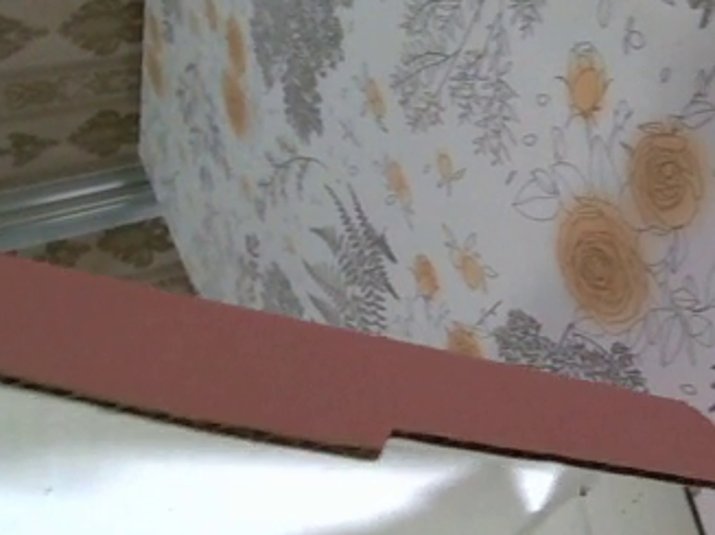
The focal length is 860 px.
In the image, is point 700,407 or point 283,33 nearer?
point 700,407

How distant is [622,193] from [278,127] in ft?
0.882

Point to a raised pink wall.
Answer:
[243, 359]

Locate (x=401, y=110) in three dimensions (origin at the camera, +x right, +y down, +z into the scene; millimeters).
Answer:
(18, -63, 347)

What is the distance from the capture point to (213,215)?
0.650 metres

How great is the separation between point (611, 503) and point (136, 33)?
26.28 inches

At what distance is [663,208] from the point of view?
22.8 cm

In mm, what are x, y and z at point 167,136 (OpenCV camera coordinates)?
(-150, -104, 706)

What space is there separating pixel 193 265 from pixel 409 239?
0.406 meters

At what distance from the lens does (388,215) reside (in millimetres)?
384

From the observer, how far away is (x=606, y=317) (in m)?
0.263

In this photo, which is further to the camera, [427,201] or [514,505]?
[427,201]

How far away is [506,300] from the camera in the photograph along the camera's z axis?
31.3cm

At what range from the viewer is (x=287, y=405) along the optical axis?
0.080 meters

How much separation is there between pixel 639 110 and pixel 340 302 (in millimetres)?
261

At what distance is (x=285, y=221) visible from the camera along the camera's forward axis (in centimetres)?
50.7

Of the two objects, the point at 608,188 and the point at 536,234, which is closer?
the point at 608,188

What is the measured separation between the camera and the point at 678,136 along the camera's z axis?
21.7 centimetres
